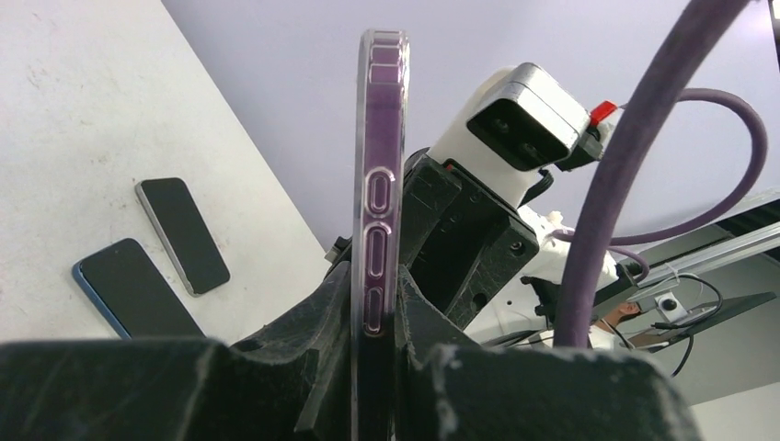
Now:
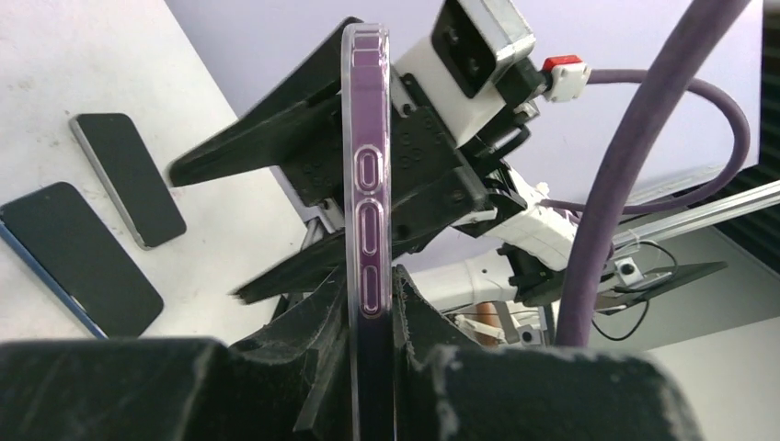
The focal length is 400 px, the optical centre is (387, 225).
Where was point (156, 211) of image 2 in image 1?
[204, 261]
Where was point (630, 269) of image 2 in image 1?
[672, 305]
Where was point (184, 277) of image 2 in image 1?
[228, 322]
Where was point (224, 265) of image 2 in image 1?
[264, 311]
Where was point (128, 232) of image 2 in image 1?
[180, 281]
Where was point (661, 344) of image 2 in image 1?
[732, 392]
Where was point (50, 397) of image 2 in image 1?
on the gripper
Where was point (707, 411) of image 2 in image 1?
out of view
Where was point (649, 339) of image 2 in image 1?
[717, 386]
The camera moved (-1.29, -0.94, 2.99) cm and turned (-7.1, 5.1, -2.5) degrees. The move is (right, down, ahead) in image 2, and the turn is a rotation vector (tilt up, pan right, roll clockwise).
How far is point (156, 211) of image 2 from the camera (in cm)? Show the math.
In image 1: (204, 261)
Lens distortion: small
With the camera's turn undone = (204, 261) rotated by (7.1, -5.1, 2.5) degrees = (159, 203)
Parallax in y = 203 - 211 = -8 px, too small to triangulate
Depth by eye ≈ 43.0 cm
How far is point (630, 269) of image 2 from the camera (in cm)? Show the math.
In image 1: (672, 305)
Lens distortion: small
With the camera's turn undone = (672, 305) rotated by (7.1, -5.1, 2.5) degrees = (615, 262)
Parallax in x = 615 - 630 = -15 px
Pixels from centre = 615 - 387 = 228 px
Depth = (focal length × move right - pixels from centre × move ahead) / parallax = (400 × (-1.29) - 228 × 2.99) / (-15) = (-516 - 681.72) / (-15) = -1197.72 / (-15) = 79.8 cm
